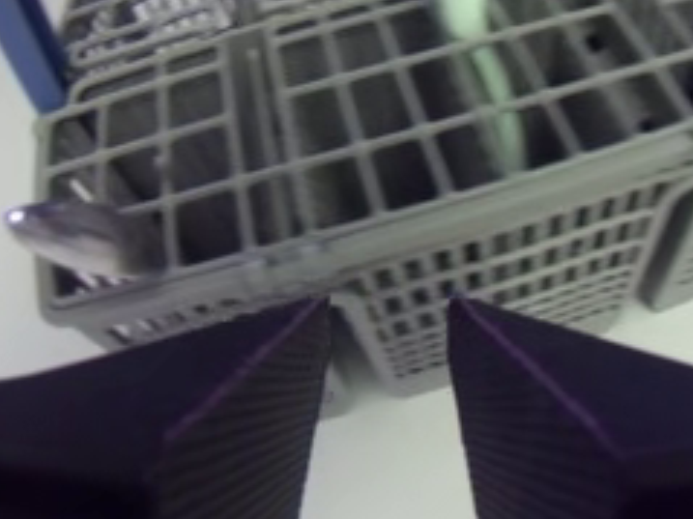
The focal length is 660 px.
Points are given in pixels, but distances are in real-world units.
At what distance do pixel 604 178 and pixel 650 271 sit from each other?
95 mm

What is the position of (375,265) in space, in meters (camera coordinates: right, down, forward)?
(0.006, 0.001, 0.144)

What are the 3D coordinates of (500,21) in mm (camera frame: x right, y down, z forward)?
(40, -61, 161)

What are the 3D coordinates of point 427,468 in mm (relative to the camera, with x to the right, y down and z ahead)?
(27, 74, 221)

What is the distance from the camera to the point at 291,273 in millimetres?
141

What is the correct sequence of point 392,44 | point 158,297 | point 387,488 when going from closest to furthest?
point 158,297, point 392,44, point 387,488

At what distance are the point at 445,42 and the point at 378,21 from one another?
0.062ft

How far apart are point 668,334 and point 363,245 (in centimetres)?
14.6

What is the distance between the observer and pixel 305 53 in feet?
0.55

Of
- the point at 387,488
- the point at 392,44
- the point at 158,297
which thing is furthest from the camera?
the point at 387,488

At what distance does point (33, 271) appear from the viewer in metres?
0.29

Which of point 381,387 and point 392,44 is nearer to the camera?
point 392,44

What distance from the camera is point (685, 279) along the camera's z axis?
0.21 metres

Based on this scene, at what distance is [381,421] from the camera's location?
0.763 ft

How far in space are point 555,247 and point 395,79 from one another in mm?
59

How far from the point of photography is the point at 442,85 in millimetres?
157

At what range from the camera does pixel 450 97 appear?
15.6 cm

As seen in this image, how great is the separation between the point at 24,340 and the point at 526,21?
0.25 m

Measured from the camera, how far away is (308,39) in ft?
0.55

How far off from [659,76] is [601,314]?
0.10 meters

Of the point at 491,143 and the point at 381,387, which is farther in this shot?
the point at 381,387

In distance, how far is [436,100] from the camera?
158mm
